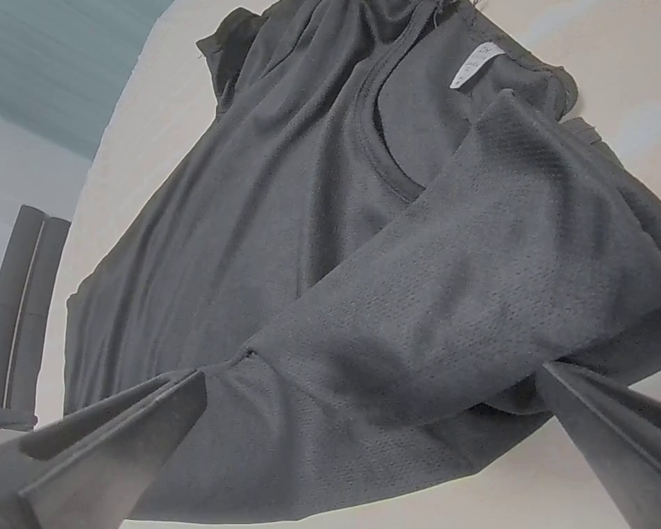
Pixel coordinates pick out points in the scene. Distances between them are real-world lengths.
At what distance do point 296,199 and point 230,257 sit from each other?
0.065 m

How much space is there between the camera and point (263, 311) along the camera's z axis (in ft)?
0.672

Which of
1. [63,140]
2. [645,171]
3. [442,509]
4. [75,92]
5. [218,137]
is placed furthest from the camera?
[63,140]

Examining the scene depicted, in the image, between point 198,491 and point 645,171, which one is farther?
point 198,491

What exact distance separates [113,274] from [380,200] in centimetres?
36.5

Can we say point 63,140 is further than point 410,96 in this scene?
Yes

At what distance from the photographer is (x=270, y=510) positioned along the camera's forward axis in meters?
0.163

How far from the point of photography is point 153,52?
83.2cm

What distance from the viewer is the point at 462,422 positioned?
11.5 centimetres

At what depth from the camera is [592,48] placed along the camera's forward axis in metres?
0.116

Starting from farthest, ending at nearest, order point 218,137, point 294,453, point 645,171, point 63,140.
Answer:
1. point 63,140
2. point 218,137
3. point 294,453
4. point 645,171

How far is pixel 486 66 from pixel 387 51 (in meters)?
0.074

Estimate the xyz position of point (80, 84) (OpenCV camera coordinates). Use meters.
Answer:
(-1.456, -0.953, 1.659)

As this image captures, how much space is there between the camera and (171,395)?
0.084 metres

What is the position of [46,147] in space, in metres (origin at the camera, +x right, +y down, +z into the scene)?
(-1.908, -0.685, 1.965)

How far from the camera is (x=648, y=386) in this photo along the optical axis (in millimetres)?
85

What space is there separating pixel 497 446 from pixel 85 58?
226.2 cm

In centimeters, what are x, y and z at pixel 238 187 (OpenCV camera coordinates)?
(-6.8, -5.4, 25.5)

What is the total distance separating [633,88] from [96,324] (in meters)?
0.517

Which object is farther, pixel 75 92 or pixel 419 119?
pixel 75 92

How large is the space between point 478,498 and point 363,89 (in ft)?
0.682

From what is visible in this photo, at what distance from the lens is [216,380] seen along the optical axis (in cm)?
21.4

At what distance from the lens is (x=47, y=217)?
1830 millimetres
